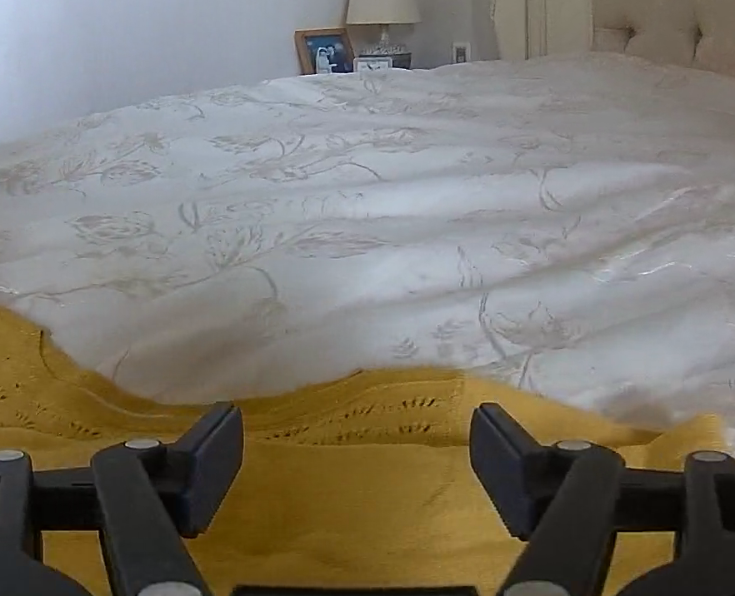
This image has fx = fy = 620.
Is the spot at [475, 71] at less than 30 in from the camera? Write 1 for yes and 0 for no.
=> 0
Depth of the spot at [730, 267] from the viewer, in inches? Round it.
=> About 13 in.
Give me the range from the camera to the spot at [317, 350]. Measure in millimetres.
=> About 298 mm.
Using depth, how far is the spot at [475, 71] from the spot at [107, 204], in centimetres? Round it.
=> About 72 cm.
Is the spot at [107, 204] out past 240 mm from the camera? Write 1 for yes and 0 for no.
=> 1
